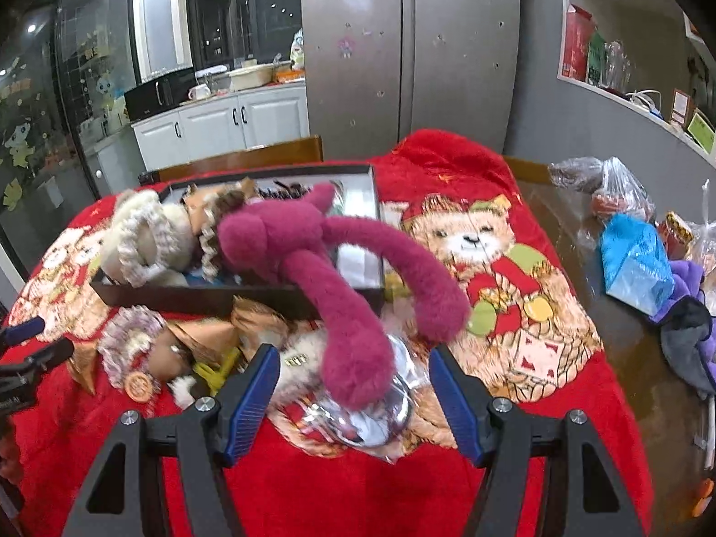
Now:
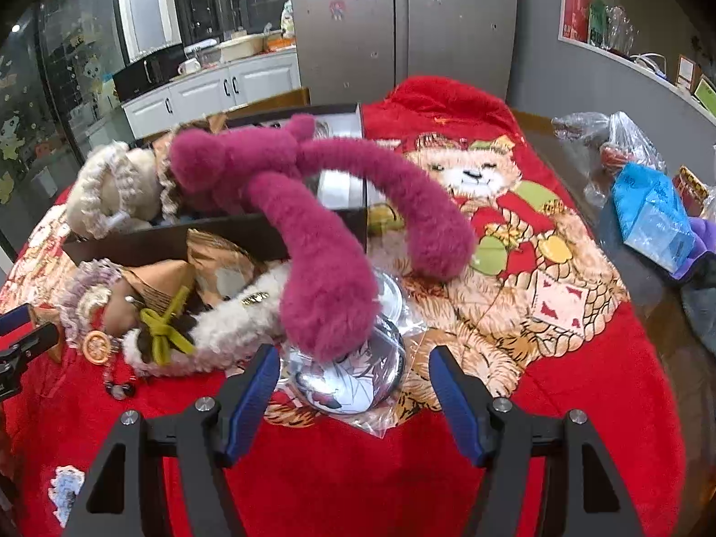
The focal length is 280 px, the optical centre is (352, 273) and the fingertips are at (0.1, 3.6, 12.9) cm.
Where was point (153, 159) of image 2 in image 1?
[186, 216]
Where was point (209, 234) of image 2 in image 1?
[252, 301]
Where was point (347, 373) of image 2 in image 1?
[368, 417]
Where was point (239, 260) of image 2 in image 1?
[277, 323]
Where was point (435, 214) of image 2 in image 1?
[440, 292]
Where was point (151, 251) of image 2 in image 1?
[190, 304]
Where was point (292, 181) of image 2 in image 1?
[324, 262]
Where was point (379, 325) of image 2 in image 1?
[393, 381]
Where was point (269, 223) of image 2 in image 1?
[304, 296]
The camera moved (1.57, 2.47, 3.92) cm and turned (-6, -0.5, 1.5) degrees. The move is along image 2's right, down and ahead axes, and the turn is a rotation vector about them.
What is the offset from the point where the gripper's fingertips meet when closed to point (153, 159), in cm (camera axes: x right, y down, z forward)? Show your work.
Same point in image 1: (186, 216)
Lens distortion: too large to triangulate
Estimated depth ~ 17.2 cm
Right of the camera ~ -16.3 cm
Down from the camera ~ -9.3 cm
From the fingertips = (right, down, depth) - fingertips = (-16.3, -9.3, 17.2) - (0.1, 3.6, 12.9) = (-16.4, -12.9, 4.3) cm
Would the fingertips close on that exact spot? no
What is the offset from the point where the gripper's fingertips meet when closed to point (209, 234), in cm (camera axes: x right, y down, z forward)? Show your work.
Same point in image 1: (252, 301)
Lens distortion: too large to triangulate
Estimated depth ~ 14.4 cm
Right of the camera ~ -8.2 cm
Down from the camera ~ -2.2 cm
From the fingertips = (right, down, depth) - fingertips = (-8.2, -2.2, 14.4) - (0.1, 3.6, 12.9) = (-8.3, -5.8, 1.5) cm
Would the fingertips close on that exact spot? no
